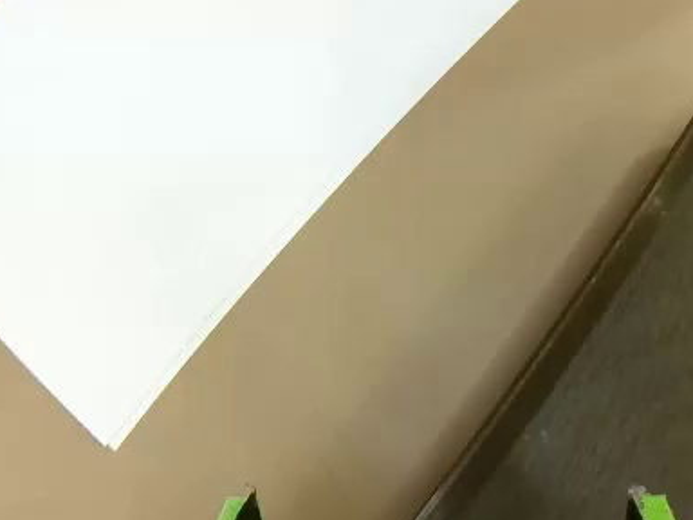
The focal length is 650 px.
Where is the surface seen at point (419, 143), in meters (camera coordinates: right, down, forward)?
(0.031, -0.050, 0.277)

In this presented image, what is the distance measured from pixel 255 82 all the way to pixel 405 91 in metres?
0.067

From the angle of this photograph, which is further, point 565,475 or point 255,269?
point 255,269

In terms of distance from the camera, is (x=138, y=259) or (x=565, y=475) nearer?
(x=565, y=475)

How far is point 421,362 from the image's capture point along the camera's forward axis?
0.254m

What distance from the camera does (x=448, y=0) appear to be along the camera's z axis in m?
0.297

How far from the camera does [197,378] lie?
25.2 centimetres

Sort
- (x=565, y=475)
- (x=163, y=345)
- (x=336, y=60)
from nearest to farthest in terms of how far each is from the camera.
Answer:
(x=565, y=475)
(x=163, y=345)
(x=336, y=60)

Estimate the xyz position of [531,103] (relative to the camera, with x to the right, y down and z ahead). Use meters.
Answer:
(0.082, -0.072, 0.283)

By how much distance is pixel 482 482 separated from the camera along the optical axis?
0.230m

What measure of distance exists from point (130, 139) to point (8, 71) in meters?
0.086

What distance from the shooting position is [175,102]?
28.2 cm

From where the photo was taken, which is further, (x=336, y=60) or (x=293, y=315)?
(x=336, y=60)

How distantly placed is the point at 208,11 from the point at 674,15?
9.32 inches

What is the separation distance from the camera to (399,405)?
249 millimetres

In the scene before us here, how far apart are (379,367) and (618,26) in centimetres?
20.7

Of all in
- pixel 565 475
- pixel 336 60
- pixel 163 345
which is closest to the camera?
pixel 565 475

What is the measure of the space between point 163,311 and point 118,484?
7.2cm

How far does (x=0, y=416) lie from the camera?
247mm

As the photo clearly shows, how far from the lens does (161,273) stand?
0.262m

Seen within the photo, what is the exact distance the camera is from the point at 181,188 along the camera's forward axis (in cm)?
27.2

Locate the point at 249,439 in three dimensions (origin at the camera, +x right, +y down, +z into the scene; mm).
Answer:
(-39, 69, 246)

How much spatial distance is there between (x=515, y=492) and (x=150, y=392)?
5.84 inches
